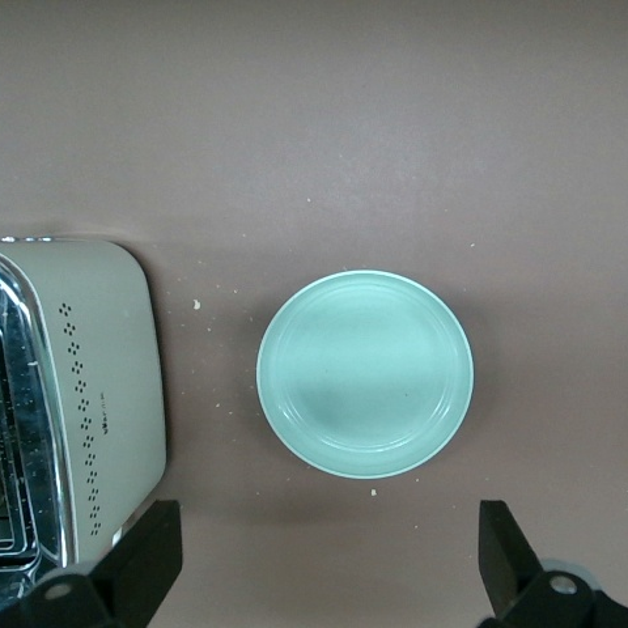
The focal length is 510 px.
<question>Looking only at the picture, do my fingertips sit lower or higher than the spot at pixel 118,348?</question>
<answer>Lower.</answer>
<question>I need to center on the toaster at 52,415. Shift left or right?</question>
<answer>Left.</answer>
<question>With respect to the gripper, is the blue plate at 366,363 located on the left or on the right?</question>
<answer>Right.</answer>
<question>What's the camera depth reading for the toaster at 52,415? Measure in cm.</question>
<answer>31.2 centimeters.</answer>
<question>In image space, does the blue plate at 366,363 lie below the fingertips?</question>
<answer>No.</answer>
